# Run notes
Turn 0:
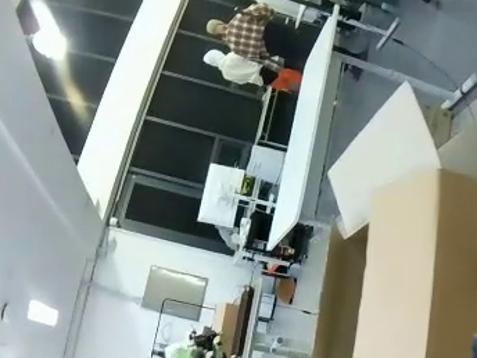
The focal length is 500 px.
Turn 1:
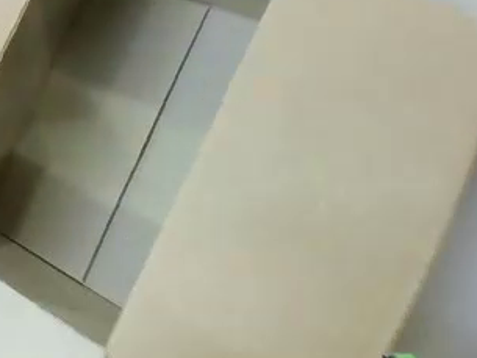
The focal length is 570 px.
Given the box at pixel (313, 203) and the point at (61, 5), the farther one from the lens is the point at (61, 5).
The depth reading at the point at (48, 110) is 0.47 m.
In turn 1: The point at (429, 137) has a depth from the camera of 0.26 m.
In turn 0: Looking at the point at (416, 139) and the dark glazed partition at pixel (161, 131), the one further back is the dark glazed partition at pixel (161, 131).
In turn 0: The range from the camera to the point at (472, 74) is 2.59 m.
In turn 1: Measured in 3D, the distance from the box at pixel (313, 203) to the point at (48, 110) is 0.30 m.
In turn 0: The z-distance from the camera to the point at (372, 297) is 0.59 m.
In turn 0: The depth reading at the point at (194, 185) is 6.12 m.
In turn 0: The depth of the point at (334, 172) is 0.90 m.
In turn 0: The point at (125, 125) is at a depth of 5.69 m.
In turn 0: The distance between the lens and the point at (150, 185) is 6.06 m.
